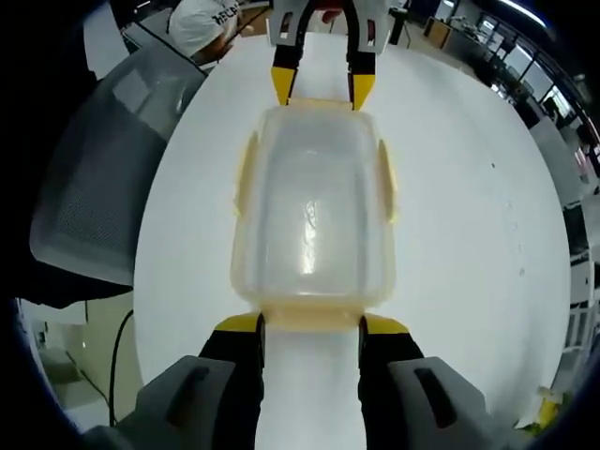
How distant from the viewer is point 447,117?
0.27 meters

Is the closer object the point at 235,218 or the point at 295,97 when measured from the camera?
the point at 235,218

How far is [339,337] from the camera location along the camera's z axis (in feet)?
0.56

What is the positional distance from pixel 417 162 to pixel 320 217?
166 millimetres

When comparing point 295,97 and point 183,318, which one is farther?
point 295,97

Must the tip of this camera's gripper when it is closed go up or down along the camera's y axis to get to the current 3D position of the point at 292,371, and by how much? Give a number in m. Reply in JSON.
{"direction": "down", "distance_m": 0.088}

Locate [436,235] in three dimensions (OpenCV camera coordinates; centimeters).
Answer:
(15.5, 0.9, 20.2)

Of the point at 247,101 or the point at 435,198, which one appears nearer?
the point at 435,198

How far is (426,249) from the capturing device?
197 millimetres

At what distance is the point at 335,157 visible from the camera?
208 mm

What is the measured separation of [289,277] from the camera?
0.17 meters

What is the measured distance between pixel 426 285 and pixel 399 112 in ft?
0.88

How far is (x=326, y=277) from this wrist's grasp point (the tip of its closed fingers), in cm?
4.5

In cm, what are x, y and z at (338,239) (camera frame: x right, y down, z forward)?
(3.0, 1.0, 18.3)

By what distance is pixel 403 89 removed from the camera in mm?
288

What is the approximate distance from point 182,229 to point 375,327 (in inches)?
8.68

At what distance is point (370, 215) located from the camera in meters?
0.19

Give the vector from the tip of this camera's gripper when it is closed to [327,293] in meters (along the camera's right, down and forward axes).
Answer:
(0.007, 0.002, 0.038)

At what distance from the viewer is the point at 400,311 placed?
0.18 m

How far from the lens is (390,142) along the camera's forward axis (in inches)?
9.45

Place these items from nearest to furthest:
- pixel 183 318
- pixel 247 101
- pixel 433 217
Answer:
pixel 183 318 < pixel 433 217 < pixel 247 101

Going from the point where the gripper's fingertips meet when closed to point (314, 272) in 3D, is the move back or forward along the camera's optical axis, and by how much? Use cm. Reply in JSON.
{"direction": "forward", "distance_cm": 4.5}

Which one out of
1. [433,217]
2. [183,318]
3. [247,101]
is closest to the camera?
[183,318]

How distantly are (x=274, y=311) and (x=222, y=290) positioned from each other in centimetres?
10.0

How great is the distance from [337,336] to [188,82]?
53.5 cm

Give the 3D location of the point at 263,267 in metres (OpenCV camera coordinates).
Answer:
(-0.039, 0.035, 0.174)

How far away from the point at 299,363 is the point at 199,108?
40.3cm
